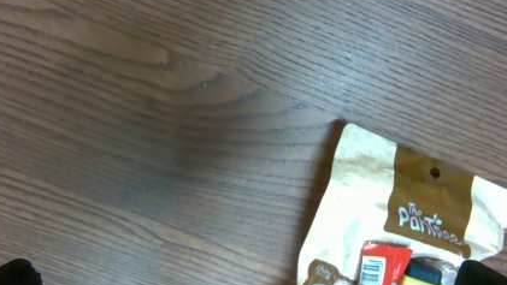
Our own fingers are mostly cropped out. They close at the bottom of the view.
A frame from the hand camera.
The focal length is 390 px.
If we only count the gripper's forward direction, how far is the snack bag seen at <404, 201> from the fingertips? A rough figure will do. about 6 in
In order to align with the snack bag seen at <404, 201>, should the arm translate left or right? right
